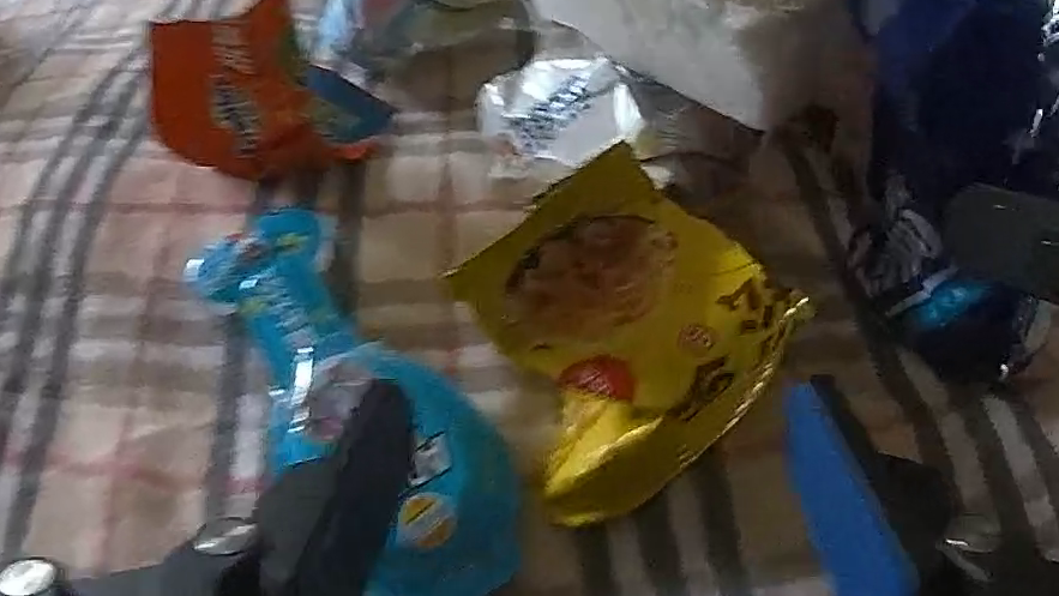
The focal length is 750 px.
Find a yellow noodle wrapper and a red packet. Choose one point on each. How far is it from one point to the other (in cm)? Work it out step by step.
Yellow noodle wrapper: pixel (660, 330), depth ≈ 11.7 cm
Red packet: pixel (240, 102), depth ≈ 14.8 cm
Difference across the image ≈ 9.8 cm
Depth difference = 14.8 - 11.7 = 3.1 cm
Distance = √(difference across the image² + depth difference²) = √(9.8² + 3.1²) = 10.3 cm
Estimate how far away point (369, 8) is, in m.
0.18
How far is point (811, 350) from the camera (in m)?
0.15
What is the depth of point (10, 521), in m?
0.10
